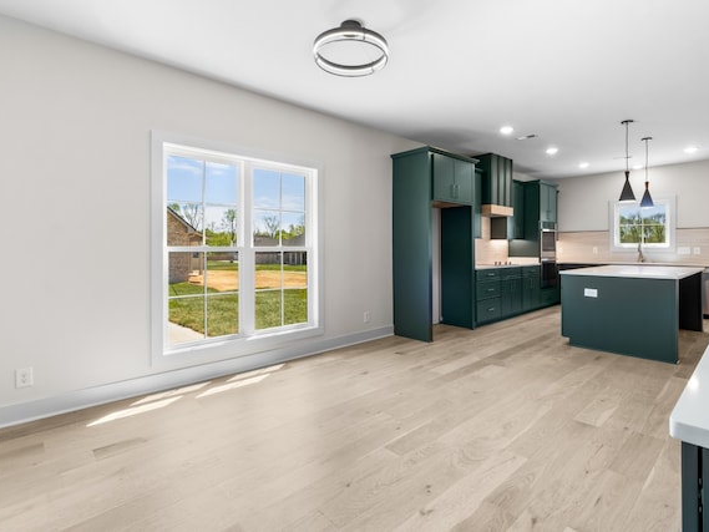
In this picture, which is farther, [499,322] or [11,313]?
[499,322]

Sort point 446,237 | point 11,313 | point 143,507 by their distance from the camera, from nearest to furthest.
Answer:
1. point 143,507
2. point 11,313
3. point 446,237

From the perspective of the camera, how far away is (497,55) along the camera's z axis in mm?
3062

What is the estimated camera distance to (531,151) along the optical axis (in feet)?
19.7

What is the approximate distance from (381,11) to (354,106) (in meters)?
1.65

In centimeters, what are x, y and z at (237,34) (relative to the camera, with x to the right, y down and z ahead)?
(-84, -167, 281)

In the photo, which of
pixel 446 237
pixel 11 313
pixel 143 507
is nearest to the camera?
pixel 143 507

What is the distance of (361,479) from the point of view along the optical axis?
199cm

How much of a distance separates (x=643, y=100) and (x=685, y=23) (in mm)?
1504

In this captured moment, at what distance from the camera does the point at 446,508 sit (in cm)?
175

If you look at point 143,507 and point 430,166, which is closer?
point 143,507

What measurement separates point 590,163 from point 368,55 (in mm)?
5494

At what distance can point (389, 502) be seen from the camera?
1.81 meters

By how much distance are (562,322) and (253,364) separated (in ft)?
11.9

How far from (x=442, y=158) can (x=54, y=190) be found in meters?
4.00

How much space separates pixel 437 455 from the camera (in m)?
2.20

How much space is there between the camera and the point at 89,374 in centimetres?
296

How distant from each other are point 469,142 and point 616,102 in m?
1.94

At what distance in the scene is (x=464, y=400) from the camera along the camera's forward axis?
296 cm

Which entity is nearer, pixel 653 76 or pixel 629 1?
pixel 629 1

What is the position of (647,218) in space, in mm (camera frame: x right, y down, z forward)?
(5413, -875, 7046)

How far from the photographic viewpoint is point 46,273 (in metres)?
2.78

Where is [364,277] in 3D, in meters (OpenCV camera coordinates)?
(0.13, 0.14, 4.86)
